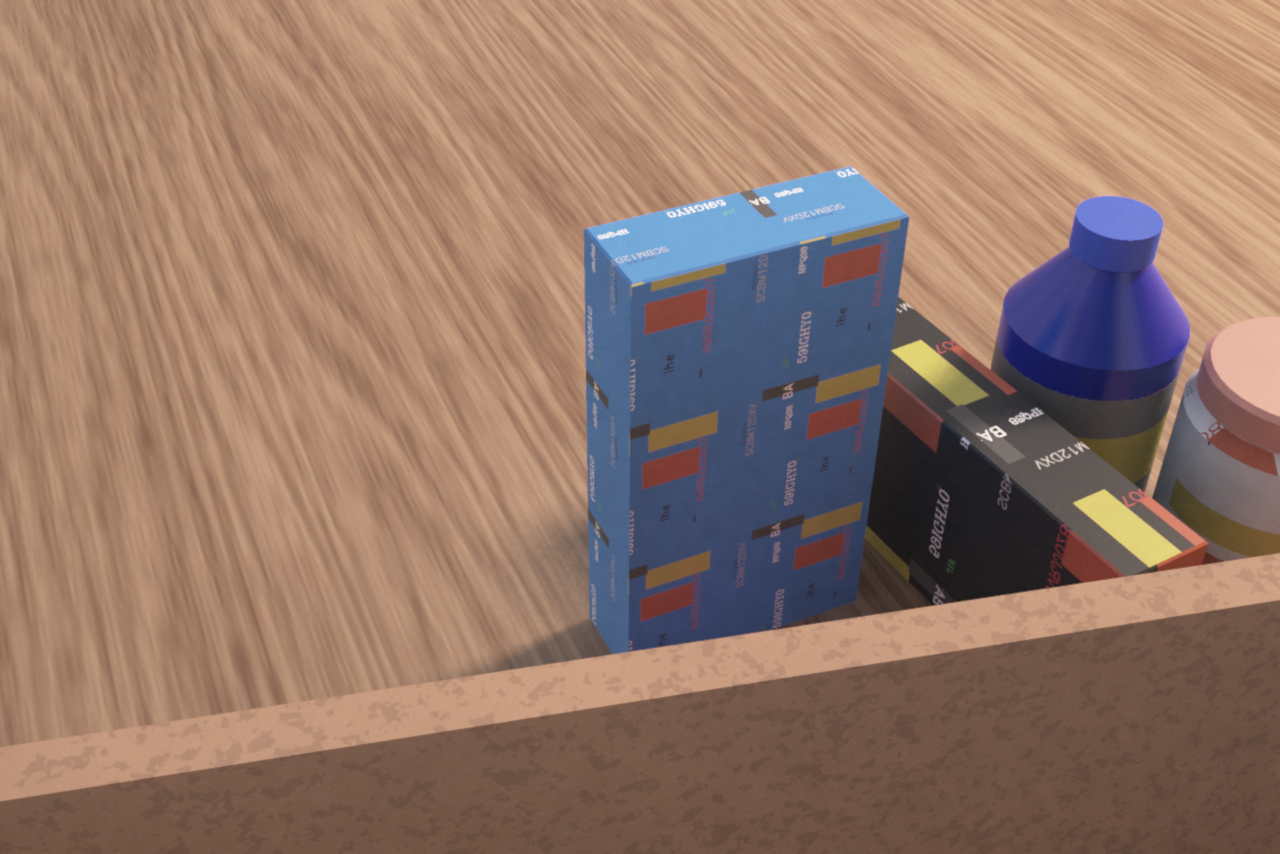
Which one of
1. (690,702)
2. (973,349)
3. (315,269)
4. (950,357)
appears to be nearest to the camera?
(690,702)

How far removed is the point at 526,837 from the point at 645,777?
0.030 m

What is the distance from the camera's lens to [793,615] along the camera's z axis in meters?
0.565

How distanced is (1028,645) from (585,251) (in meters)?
0.197

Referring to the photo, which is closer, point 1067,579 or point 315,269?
point 1067,579

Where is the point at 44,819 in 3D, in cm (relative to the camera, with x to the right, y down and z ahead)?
(-11.8, 7.8, 30.1)

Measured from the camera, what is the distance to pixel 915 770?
35.2 centimetres

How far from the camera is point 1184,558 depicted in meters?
0.483

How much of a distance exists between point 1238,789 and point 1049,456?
15.5 cm

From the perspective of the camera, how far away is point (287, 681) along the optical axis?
1.783 ft

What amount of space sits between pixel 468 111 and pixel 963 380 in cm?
43.2

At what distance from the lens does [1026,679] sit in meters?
0.340

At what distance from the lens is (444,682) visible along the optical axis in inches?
12.59

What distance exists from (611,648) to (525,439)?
12.9 cm

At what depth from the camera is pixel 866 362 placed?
50.1 cm

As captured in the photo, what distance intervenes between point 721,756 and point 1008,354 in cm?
27.3

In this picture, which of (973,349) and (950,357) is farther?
(973,349)

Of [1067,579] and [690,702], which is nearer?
[690,702]

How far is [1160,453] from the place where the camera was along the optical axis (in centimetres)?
64.8

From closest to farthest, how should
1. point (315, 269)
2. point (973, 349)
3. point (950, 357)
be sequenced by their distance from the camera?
point (950, 357) < point (973, 349) < point (315, 269)

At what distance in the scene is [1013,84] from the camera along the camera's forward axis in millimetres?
920

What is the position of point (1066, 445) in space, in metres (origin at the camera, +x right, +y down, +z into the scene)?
(0.146, 0.006, 0.522)

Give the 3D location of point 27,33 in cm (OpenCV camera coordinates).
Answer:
(-38.7, -24.9, 96.1)
